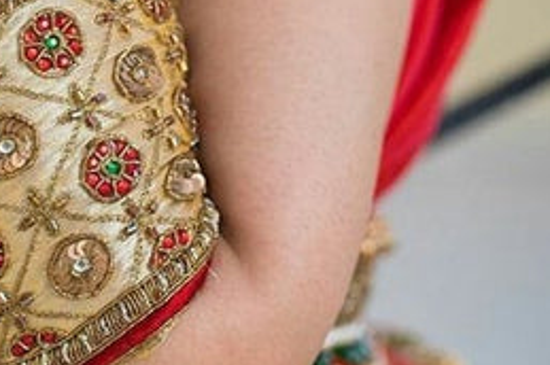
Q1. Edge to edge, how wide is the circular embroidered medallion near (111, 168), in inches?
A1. roughly 0.7 inches

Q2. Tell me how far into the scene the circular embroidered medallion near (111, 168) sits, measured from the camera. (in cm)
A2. roughly 62.1 centimetres

